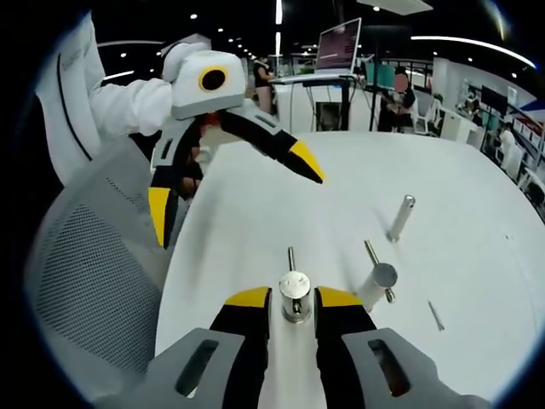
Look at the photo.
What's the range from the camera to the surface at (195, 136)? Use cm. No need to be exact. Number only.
17
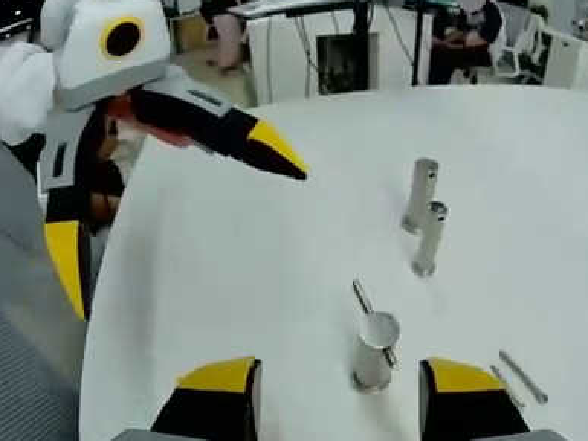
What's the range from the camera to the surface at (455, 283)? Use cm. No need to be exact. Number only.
22
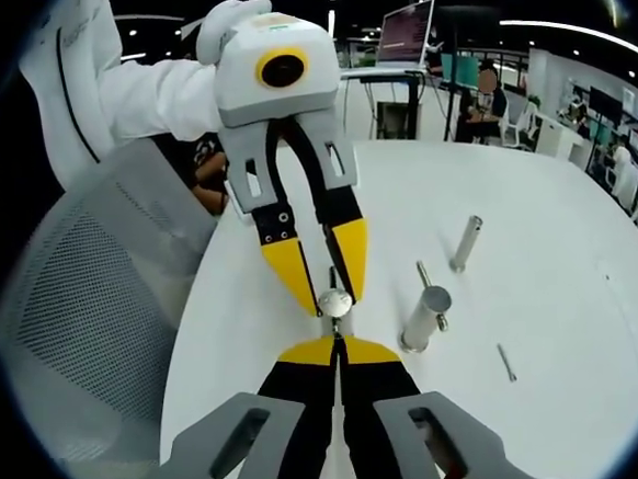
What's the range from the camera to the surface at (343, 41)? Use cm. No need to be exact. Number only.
344
